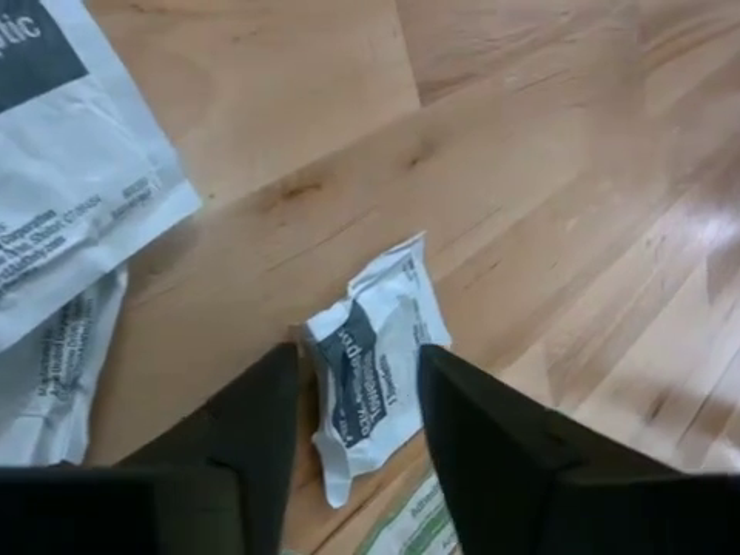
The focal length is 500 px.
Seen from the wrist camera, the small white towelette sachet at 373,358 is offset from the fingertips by 5 millimeters to the right.
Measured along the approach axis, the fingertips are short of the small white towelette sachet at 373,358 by 11 millimeters.
